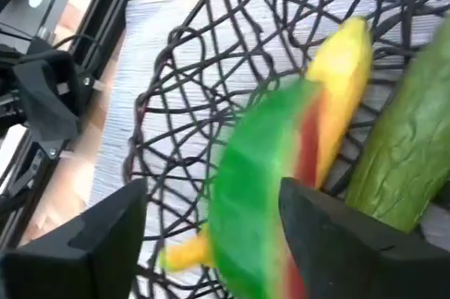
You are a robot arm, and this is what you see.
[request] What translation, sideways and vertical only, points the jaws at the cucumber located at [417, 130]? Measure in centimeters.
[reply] 10.2 right and 0.9 up
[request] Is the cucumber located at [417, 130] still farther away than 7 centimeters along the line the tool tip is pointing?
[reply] No.
